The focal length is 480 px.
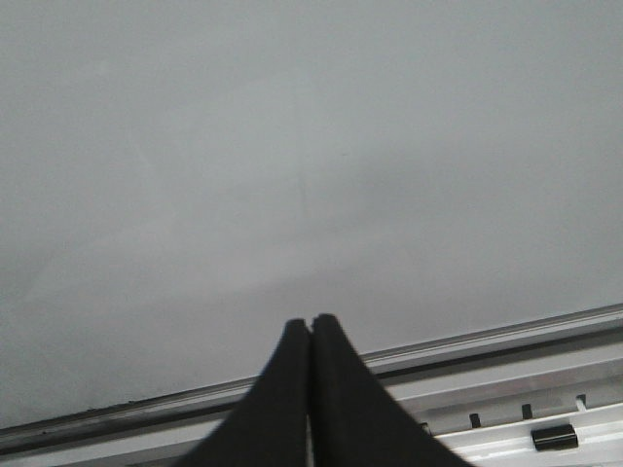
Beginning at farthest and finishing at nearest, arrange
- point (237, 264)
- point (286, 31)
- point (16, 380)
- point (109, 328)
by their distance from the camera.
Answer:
point (16, 380) → point (109, 328) → point (237, 264) → point (286, 31)

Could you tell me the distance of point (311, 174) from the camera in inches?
9.26

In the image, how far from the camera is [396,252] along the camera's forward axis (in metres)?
0.27

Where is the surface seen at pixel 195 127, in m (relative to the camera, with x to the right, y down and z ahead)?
(-0.055, -0.044, 0.220)

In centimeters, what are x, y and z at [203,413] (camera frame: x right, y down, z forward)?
(-8.5, 14.6, 36.7)

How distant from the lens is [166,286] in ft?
0.92

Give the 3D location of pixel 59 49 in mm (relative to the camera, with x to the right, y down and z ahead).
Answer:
(-105, -72, 198)

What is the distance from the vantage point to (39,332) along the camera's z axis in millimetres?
304

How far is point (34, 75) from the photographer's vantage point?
204mm

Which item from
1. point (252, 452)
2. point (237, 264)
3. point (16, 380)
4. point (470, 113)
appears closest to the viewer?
point (252, 452)

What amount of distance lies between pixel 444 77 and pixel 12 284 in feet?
0.86

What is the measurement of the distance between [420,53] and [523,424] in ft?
1.05

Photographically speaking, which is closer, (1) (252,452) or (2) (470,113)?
(1) (252,452)

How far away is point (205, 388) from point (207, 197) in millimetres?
165

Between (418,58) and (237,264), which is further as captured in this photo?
(237,264)

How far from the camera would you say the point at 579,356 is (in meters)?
0.33

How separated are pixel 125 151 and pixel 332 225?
0.11 m

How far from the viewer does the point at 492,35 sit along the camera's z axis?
196 millimetres

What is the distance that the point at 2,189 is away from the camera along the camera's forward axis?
9.45 inches

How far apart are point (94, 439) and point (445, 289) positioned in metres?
0.32

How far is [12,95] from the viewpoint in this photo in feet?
0.69

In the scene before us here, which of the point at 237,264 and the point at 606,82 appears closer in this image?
the point at 606,82

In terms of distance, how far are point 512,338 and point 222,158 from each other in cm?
21.5
